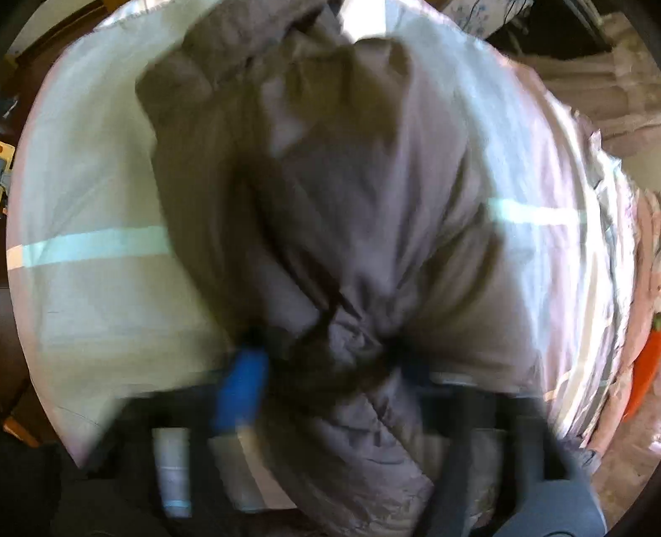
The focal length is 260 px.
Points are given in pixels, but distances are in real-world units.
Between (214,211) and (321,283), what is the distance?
0.044 m

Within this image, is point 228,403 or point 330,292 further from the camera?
point 330,292

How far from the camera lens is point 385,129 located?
0.073m

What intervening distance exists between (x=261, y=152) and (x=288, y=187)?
0.59 inches

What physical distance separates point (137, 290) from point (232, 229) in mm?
67

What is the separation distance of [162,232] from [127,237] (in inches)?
0.86

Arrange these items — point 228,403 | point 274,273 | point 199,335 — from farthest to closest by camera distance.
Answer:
point 199,335, point 274,273, point 228,403

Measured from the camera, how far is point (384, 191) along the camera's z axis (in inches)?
3.00

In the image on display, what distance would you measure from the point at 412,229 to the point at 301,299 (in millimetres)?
44

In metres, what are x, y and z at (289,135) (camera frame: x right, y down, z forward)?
(-0.013, -0.043, 0.075)

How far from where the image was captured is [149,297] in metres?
0.100

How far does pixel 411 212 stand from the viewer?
0.081m

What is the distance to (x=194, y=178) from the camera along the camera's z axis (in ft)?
0.255

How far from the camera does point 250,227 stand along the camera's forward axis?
80 mm

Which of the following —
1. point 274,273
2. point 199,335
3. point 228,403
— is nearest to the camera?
point 228,403

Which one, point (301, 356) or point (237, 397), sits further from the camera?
point (301, 356)

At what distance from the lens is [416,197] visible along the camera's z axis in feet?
0.263

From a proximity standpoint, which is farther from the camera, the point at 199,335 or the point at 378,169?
the point at 199,335

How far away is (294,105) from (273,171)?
2.8cm

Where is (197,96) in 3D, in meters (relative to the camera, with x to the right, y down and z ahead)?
(-0.055, -0.071, 0.078)

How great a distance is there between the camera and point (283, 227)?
0.256ft

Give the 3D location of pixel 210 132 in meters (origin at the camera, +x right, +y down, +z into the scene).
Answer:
(-0.043, -0.049, 0.076)

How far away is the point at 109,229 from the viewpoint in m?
0.093
